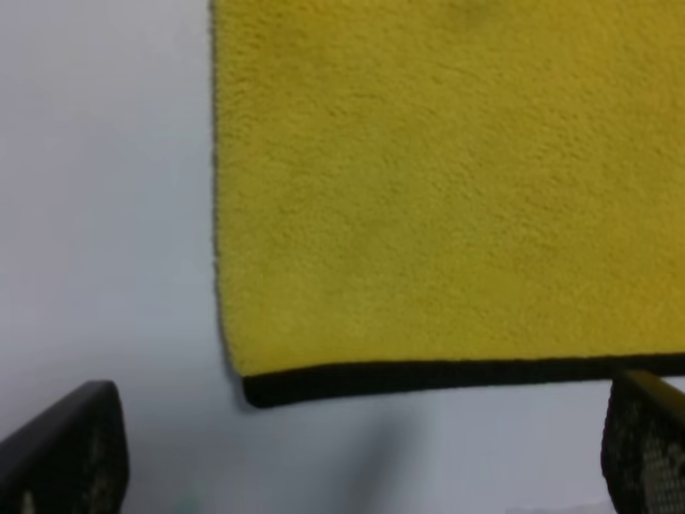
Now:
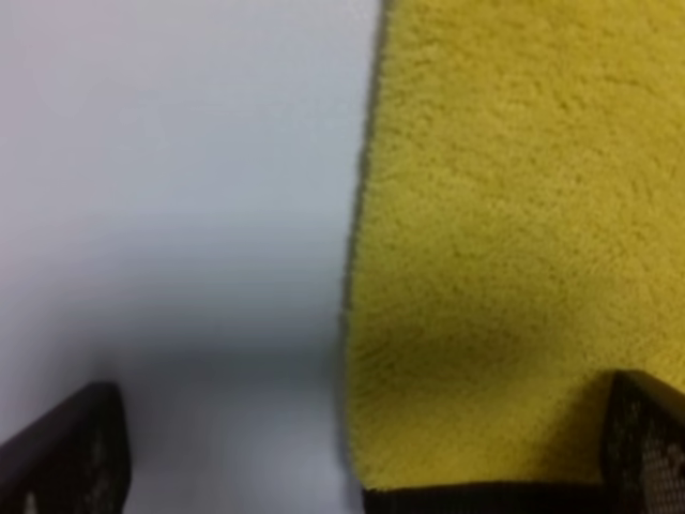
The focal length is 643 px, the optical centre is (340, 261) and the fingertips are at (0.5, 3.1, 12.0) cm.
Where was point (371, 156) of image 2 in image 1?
[218, 153]
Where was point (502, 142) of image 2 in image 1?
[298, 138]
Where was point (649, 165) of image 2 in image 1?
[391, 145]
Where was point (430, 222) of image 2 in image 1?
[260, 190]
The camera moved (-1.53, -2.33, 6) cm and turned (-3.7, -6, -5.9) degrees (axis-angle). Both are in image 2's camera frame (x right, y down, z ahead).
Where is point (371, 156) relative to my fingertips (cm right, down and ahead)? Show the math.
Same point in image 1: (218, 153)
Lens distortion: small
With the camera's turn undone = (218, 153) rotated by (3.7, 6, 5.9) degrees = (299, 103)
Parallax in x = 299 - 371 = -72 px
Pixels from centre = 299 - 340 = -41 px
Depth = (focal length * move right - pixels from centre * move ahead) / parallax = (643 * (-1.53) - (-41) * 6) / (-72) = (-983.79 - (-246)) / (-72) = -737.79 / (-72) = 10.2 cm
Right of the camera = (x - centre x) * depth / focal length = (371 - 340) * 10.2 / 643 = 0.5 cm
Down from the camera = (y - centre y) * depth / focal length = (156 - 261) * 10.2 / 643 = -1.7 cm
From the fingertips = (right, down, depth) - fingertips = (0.5, -1.7, 10.2) - (0.5, 3.1, 12.0) = (0.0, -4.8, -1.8) cm
If I closed now, would that point be between the fingertips? no
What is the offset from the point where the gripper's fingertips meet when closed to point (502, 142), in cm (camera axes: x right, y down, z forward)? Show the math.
Same point in image 1: (298, 138)
Lens distortion: small
With the camera's turn undone = (298, 138) rotated by (3.7, 6, 5.9) degrees = (380, 94)
Parallax in x = 380 - 502 = -122 px
Pixels from centre = 380 - 340 = 40 px
Depth = (focal length * move right - pixels from centre * move ahead) / parallax = (643 * (-1.53) - 40 * 6) / (-122) = (-983.79 - 240) / (-122) = -1223.79 / (-122) = 10.0 cm
Right of the camera = (x - centre x) * depth / focal length = (502 - 340) * 10.0 / 643 = 2.5 cm
Down from the camera = (y - centre y) * depth / focal length = (142 - 261) * 10.0 / 643 = -1.9 cm
From the fingertips = (right, down, depth) - fingertips = (2.5, -1.9, 10.0) - (0.5, 3.1, 12.0) = (2.0, -5.0, -2.0) cm
If I closed now, would that point be between the fingertips? no
